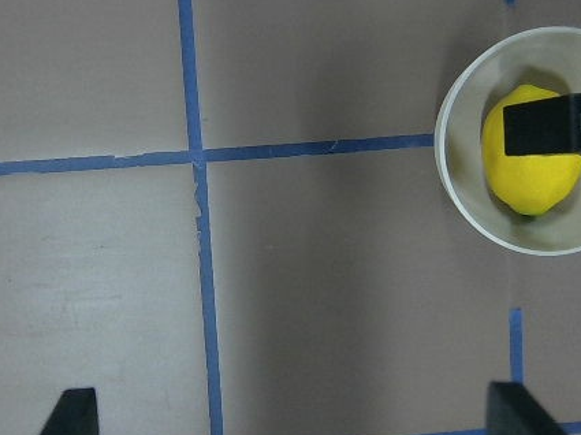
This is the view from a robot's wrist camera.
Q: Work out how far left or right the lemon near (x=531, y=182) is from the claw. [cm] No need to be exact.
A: I'd say 19 centimetres right.
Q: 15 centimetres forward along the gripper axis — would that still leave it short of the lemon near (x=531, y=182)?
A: yes
